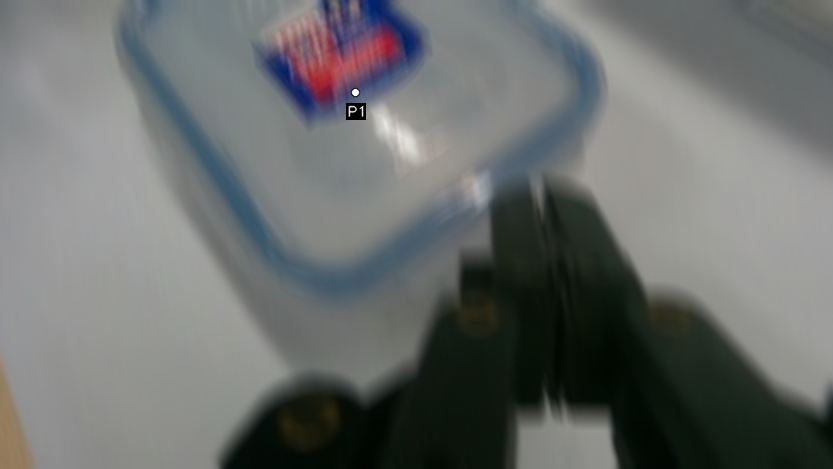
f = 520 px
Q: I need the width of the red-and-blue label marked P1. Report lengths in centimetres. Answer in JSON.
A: {"value_cm": 3.5}
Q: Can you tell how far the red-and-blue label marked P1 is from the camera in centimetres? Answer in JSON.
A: {"value_cm": 12.6}
